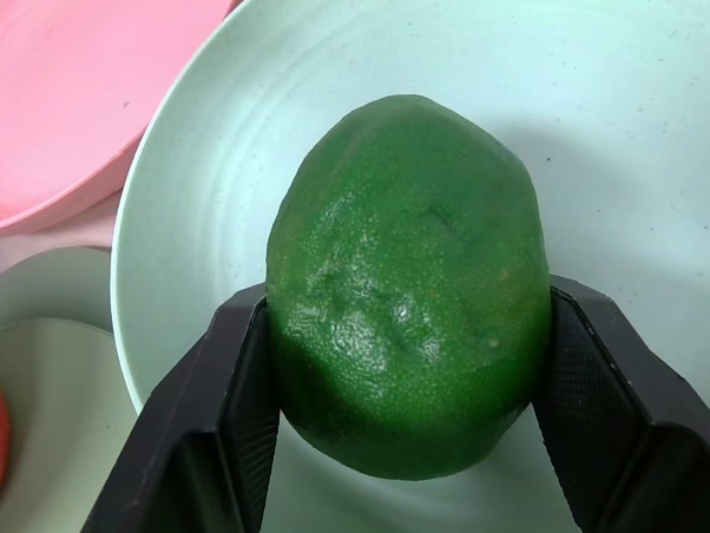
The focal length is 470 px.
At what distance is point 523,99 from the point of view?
0.136 metres

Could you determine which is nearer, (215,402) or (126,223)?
(215,402)

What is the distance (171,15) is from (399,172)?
190 mm

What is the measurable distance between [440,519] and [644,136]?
108 mm

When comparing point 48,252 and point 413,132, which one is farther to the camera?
point 48,252

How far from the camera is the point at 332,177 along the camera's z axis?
7.8 cm

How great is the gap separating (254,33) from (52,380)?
0.135m

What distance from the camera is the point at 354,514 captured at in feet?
0.344

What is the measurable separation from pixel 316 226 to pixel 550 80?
9.9cm

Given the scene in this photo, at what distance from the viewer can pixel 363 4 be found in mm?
158

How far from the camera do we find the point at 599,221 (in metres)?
0.117

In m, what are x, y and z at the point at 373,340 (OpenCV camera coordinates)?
(0.003, 0.011, 0.070)

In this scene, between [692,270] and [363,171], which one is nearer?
[363,171]

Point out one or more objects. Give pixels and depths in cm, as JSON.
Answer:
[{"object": "small dark green fruit", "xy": [408, 254], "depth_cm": 7.1}]

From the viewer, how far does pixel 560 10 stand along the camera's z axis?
0.460 ft

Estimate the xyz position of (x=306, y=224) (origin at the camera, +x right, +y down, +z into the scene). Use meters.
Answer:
(-0.008, -0.007, 0.077)

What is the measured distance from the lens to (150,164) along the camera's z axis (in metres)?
0.133

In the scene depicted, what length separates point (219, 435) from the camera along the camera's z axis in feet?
0.194
